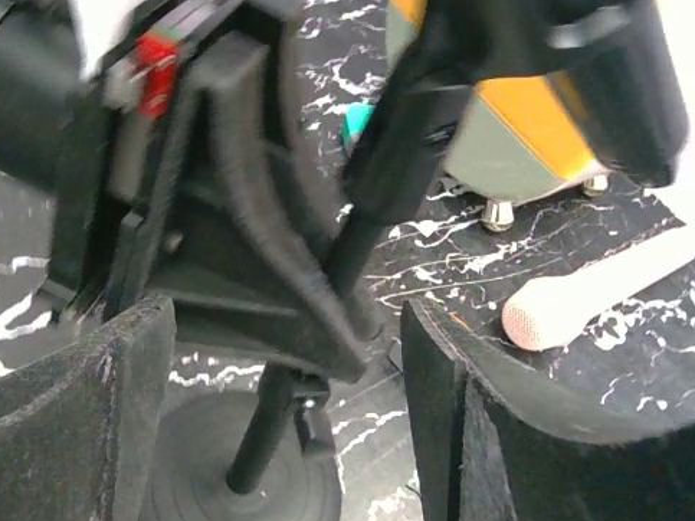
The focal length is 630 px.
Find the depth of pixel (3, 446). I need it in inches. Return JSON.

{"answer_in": 2.6}

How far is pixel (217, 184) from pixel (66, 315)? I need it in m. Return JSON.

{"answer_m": 0.061}

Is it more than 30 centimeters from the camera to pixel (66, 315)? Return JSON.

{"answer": false}

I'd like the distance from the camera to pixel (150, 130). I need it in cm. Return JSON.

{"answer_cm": 14.2}

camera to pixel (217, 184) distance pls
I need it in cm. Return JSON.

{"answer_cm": 15.8}

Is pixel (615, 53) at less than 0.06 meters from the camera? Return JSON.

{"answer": false}

